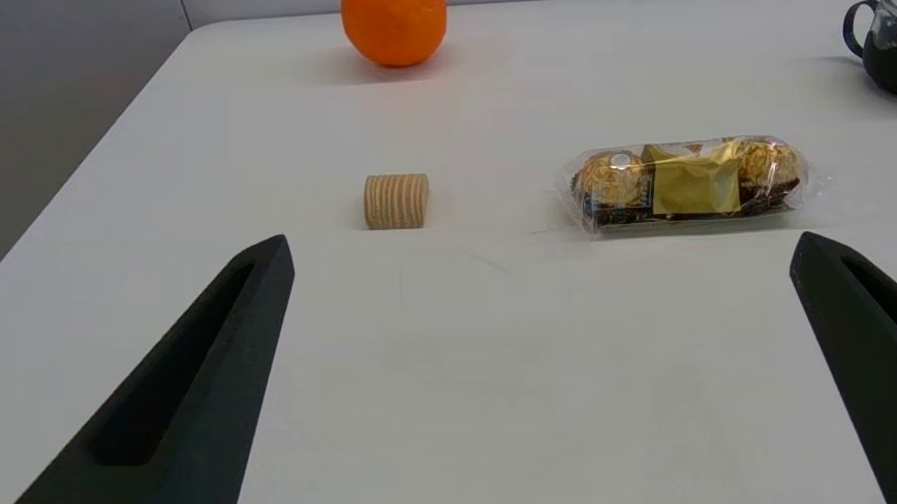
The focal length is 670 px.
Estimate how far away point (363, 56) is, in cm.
51.5
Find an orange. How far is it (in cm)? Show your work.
Position in the image: (392, 1)
Endpoints: (341, 9), (445, 9)
Size in the image = 445 - 341 = 104 px
True size ≈ 7.1 cm
Depth = focal length * true size / size in the image = 670 * 7.1 / 104 = 45.7 cm
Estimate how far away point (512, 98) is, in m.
0.45
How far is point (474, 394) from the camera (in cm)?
26.0
